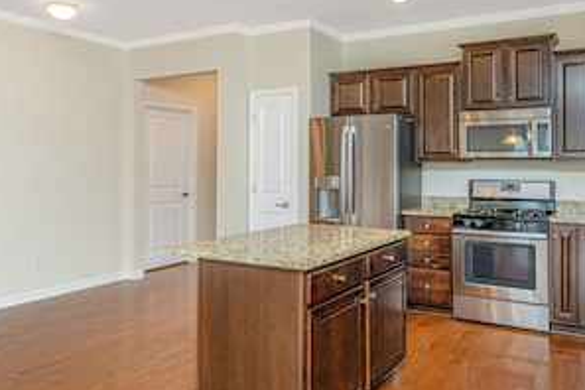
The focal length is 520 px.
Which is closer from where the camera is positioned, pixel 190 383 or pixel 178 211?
pixel 190 383

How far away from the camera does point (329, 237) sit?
3045 mm

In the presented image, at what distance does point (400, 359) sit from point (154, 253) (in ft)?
14.7

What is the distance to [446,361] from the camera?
3602 millimetres

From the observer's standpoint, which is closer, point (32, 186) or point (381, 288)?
point (381, 288)

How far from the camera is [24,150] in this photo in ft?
17.2

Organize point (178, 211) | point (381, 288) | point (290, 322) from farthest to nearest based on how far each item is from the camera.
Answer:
point (178, 211), point (381, 288), point (290, 322)

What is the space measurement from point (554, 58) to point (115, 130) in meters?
4.63

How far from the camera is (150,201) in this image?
22.9ft

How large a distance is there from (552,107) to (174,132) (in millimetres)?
4848

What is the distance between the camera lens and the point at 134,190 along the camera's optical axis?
6253 mm

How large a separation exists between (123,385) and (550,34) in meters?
4.32

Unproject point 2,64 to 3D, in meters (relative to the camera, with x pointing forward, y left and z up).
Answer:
(5.03, 2.73, 1.24)

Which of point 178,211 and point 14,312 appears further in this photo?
point 178,211

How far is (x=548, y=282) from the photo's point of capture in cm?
417

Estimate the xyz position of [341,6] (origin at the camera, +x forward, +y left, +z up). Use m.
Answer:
(4.79, -0.46, 1.74)

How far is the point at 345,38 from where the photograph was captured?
5.82 meters

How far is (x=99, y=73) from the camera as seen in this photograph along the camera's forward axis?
593cm

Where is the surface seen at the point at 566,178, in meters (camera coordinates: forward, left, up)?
(4.69, -2.49, 0.16)

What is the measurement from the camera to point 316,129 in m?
5.13

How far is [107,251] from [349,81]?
336 centimetres

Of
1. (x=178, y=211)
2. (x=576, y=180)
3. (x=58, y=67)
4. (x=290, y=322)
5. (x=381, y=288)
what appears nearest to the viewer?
(x=290, y=322)

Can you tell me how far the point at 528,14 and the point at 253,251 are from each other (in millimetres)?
3801
